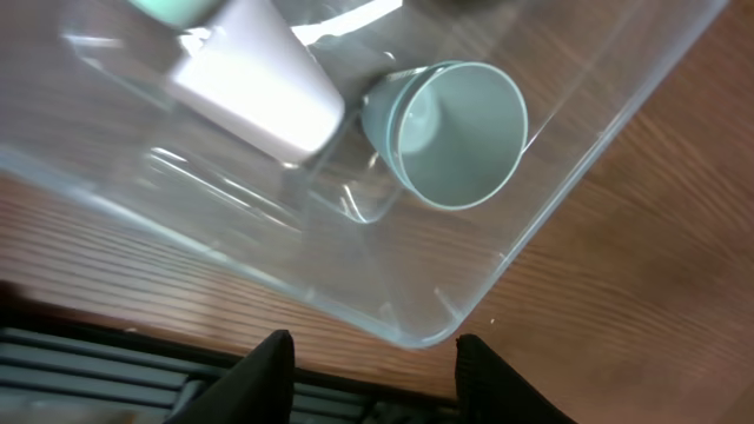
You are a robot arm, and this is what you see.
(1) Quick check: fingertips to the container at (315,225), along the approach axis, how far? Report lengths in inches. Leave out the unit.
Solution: 8.2
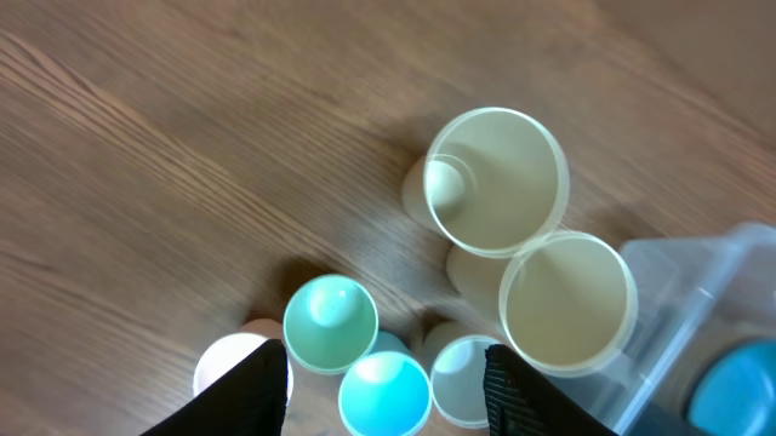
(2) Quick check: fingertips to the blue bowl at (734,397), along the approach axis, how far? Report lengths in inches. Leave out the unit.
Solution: 7.4
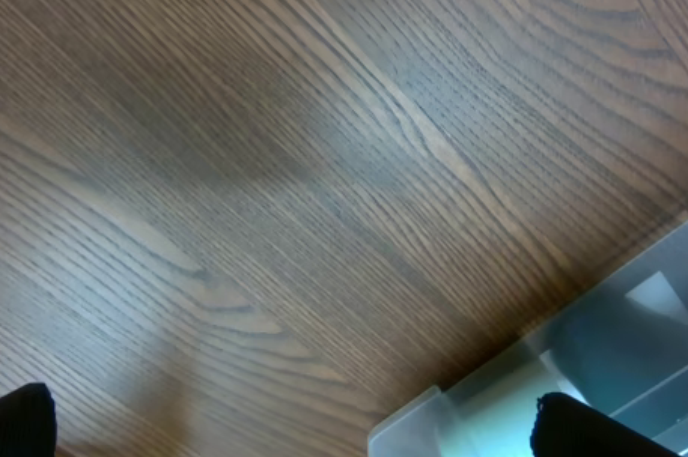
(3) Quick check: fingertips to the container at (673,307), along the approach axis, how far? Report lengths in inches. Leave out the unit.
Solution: 8.1
